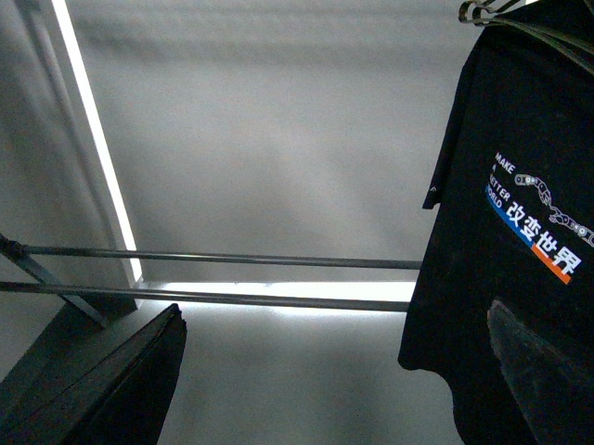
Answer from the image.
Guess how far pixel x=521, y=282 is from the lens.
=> About 52.7 centimeters.
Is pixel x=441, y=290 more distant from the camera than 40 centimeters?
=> Yes.
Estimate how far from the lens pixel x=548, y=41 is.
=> About 37.6 centimeters.
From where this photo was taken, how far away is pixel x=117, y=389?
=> About 6.9 centimeters.
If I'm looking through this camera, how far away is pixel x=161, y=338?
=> About 8.5 centimeters.
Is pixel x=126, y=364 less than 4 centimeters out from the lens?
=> No.
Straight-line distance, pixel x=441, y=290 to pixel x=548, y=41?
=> About 48.9 centimeters.
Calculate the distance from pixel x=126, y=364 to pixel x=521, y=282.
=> About 57.9 centimeters.
